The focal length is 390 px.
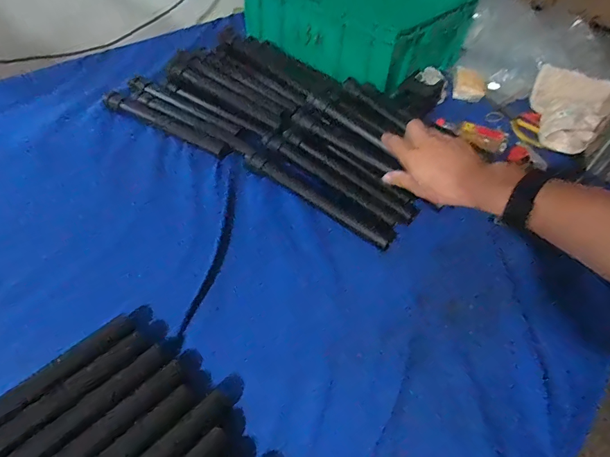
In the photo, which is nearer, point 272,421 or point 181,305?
point 272,421

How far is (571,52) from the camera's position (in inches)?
33.06

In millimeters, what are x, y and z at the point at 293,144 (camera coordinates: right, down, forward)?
(-18, -135, 624)

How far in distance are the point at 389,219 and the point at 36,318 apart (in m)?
0.44

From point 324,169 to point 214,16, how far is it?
86.5cm

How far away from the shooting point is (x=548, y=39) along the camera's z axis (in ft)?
2.69

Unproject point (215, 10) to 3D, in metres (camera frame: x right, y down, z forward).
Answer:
(-0.270, -0.663, 1.177)

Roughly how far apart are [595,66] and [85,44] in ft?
4.07

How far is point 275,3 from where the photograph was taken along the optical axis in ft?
2.65

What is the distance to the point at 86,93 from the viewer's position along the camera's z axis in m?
0.71

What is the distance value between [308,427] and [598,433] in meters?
1.04

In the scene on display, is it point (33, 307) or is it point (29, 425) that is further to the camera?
point (33, 307)

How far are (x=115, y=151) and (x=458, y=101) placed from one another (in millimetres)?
631

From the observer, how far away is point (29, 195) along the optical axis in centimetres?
56.8

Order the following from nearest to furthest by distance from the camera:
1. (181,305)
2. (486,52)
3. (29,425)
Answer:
1. (29,425)
2. (181,305)
3. (486,52)

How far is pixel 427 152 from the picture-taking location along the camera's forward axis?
47.1 cm

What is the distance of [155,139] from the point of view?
2.102 ft

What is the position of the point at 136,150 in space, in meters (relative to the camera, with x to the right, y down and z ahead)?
(-0.273, -0.127, 0.630)

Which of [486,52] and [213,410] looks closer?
[213,410]

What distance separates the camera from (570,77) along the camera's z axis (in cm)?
75.4

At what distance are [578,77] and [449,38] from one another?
0.25 m

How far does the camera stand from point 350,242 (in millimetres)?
507

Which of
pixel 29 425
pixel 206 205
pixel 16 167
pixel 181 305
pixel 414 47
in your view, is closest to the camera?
pixel 29 425
